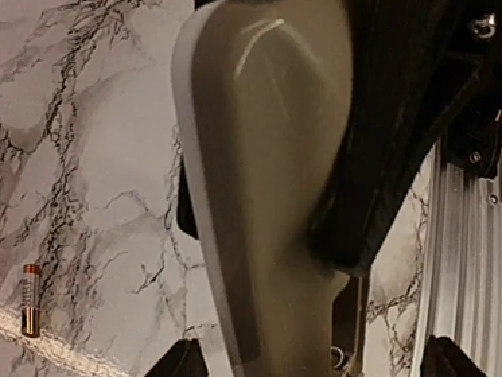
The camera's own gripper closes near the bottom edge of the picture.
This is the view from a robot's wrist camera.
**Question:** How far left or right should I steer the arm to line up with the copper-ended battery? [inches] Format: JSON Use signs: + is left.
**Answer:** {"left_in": 6.5}

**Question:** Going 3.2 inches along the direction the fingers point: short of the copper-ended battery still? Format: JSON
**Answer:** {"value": true}

